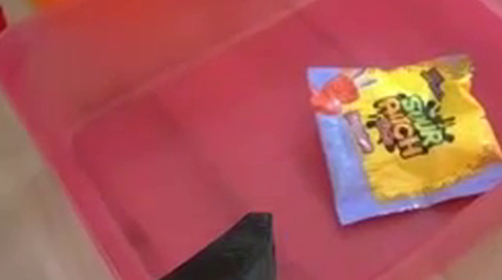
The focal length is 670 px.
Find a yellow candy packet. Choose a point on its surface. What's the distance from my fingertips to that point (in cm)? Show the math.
Where the fingertips would meet: at (416, 248), depth ~ 10.9 cm
Yellow candy packet: at (410, 146), depth ~ 31.2 cm
Forward = object depth - fingertip depth = 31.2 - 10.9 = 20.3 cm
Right of the fingertips ~ 1.7 cm
Down from the fingertips ~ -1.3 cm
Total distance = sqrt(forward**2 + right**2 + down**2) = sqrt(20.3**2 + 1.7**2 + (-1.3)**2) = 20.4 cm
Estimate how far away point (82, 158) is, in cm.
32.5
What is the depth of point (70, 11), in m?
0.30
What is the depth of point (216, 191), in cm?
31.5
